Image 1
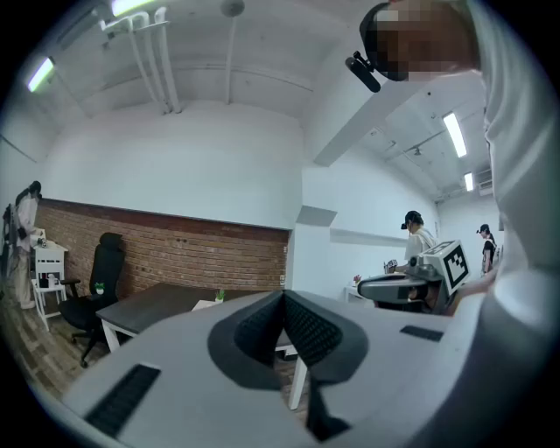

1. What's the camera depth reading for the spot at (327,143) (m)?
about 1.08m
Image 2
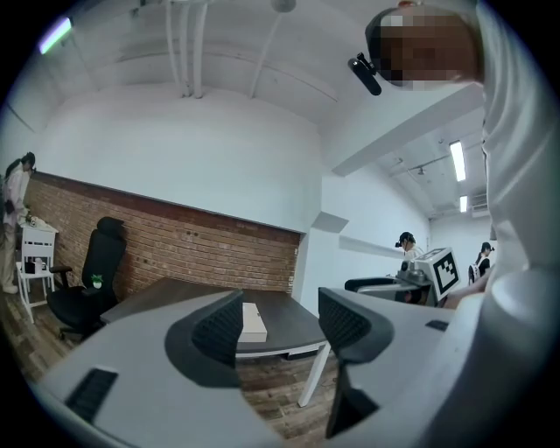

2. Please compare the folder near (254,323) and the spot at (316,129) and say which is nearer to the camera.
the folder near (254,323)
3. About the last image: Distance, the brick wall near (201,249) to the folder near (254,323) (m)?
about 0.87m
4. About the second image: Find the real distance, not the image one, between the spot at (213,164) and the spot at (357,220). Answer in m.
about 1.89m
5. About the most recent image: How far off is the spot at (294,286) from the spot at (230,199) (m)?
about 1.12m
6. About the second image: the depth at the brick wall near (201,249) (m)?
about 1.12m
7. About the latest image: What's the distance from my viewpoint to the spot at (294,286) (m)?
about 1.36m
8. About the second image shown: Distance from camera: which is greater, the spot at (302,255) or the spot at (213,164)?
the spot at (302,255)
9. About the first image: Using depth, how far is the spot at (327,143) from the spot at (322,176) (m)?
about 0.35m
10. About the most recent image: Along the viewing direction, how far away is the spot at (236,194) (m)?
about 1.18m
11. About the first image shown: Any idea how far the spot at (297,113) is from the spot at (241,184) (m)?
about 1.47m
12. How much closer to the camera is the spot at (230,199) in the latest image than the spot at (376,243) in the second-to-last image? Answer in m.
0.69m
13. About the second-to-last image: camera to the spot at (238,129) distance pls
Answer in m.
about 1.39m
